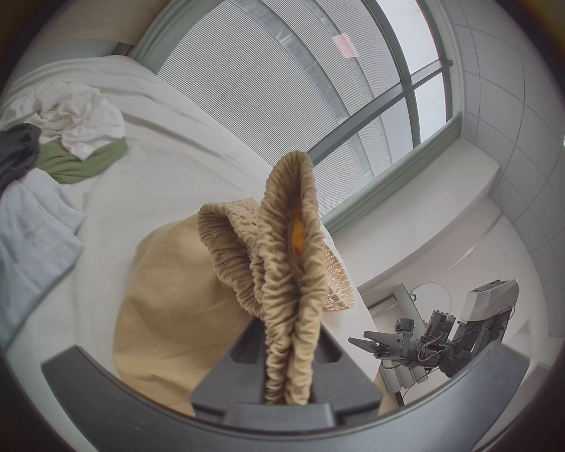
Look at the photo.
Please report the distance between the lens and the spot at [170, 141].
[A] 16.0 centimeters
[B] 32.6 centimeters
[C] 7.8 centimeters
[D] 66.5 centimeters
B
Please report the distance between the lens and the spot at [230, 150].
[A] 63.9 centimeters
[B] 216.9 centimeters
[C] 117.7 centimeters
A
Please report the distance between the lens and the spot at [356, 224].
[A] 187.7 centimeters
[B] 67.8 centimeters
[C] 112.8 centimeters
A
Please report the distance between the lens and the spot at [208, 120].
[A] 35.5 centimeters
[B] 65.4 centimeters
B
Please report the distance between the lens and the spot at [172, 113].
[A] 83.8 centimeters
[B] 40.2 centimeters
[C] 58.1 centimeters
B
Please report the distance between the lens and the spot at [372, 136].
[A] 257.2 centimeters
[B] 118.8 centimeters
B
